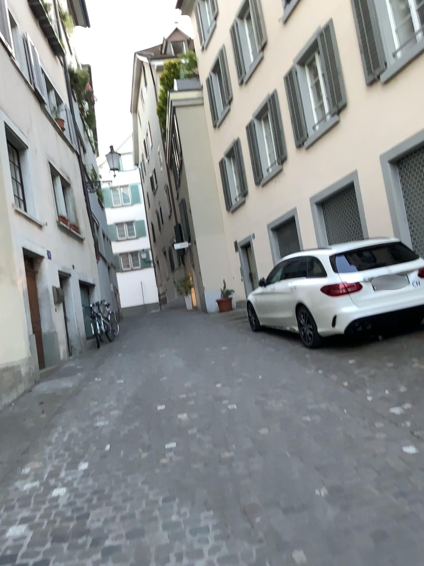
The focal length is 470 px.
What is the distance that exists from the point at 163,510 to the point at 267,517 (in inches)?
23.3

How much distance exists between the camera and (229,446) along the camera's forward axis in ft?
11.3

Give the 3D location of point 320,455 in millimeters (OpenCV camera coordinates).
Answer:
(713, 1165, 3082)

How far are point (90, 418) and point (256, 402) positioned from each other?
5.38 feet

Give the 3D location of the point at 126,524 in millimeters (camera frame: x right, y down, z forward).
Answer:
(-455, 1320, 2523)

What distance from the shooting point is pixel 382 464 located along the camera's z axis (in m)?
2.83

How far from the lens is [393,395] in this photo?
4.02 meters

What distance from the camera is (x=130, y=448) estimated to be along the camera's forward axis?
143 inches

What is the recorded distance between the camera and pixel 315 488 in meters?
2.65

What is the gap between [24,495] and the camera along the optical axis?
3.06 meters

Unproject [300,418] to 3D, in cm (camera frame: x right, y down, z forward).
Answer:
(73, 115, 385)

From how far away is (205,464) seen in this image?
3.18 meters

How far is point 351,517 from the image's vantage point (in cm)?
231

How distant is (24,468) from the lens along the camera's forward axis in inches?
139
